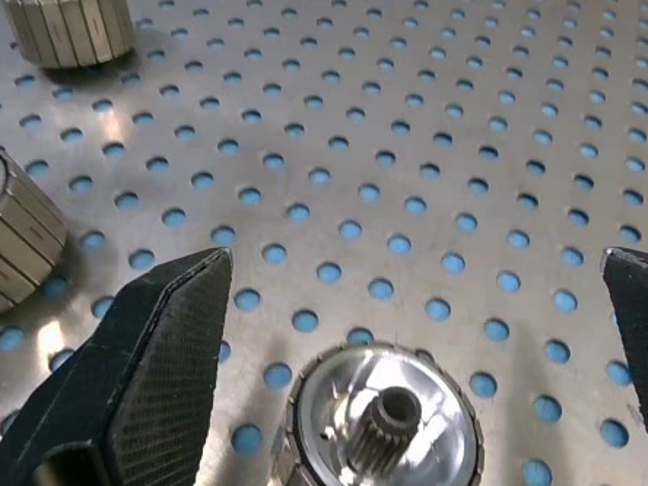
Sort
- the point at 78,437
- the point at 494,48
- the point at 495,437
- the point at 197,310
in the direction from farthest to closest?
the point at 494,48, the point at 495,437, the point at 197,310, the point at 78,437

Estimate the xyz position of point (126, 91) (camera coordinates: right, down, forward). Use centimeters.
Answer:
(-6.5, -5.0, 18.9)

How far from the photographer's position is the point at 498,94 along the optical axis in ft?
0.634

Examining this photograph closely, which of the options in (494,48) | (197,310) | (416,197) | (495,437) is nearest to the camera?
(197,310)

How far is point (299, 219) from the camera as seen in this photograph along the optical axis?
0.525 feet

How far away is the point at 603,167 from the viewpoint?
0.176m

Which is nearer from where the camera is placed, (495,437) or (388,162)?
(495,437)

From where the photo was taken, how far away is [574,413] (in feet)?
0.429

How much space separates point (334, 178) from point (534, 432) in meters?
0.086

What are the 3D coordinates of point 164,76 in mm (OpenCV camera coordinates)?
(-54, -57, 194)

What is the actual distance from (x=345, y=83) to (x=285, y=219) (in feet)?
0.201

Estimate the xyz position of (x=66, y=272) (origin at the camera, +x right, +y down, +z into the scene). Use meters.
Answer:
(-0.066, 0.007, 0.149)

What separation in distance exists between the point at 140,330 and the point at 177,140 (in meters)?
0.115

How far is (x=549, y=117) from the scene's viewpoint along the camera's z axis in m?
0.188

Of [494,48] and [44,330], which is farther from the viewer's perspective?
[494,48]

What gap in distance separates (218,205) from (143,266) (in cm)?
2.6

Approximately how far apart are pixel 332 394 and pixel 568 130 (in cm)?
12.9

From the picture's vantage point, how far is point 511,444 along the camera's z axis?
0.415 ft

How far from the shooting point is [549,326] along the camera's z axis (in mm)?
143

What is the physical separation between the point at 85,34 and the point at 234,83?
49mm

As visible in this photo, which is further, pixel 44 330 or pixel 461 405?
pixel 44 330

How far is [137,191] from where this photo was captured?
164 millimetres

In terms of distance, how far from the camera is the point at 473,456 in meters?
0.101
